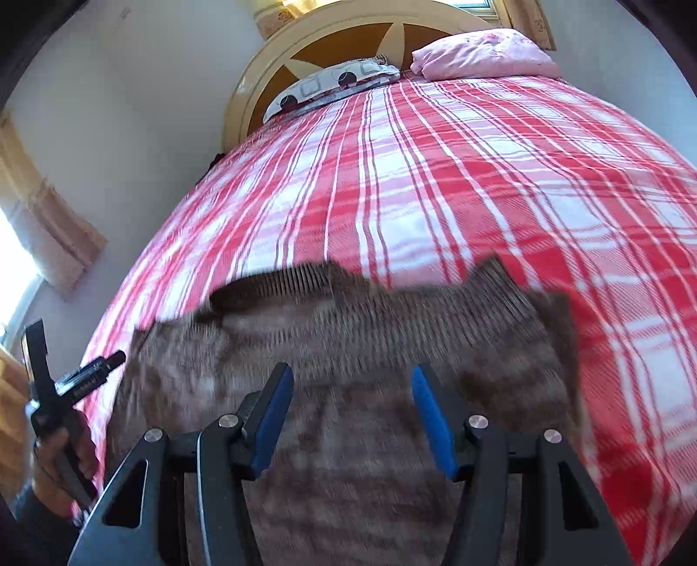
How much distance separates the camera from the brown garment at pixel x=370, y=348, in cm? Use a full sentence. The brown garment at pixel x=370, y=348 sits 16.4 centimetres from the camera.
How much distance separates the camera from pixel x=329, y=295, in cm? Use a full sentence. From the viewpoint of this photo, pixel x=329, y=295 is 20.5 centimetres away.
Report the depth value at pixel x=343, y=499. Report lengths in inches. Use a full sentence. The z-distance from the camera to pixel x=343, y=499 is 4.4 inches.
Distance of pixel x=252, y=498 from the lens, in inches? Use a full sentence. Pixel x=252, y=498 appears at a camera distance of 5.1 inches.
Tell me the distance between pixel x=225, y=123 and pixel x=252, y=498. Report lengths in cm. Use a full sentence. The estimated distance from pixel x=252, y=498 to pixel x=225, y=123 is 185.0 centimetres.
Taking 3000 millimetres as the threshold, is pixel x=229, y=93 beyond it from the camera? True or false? False.
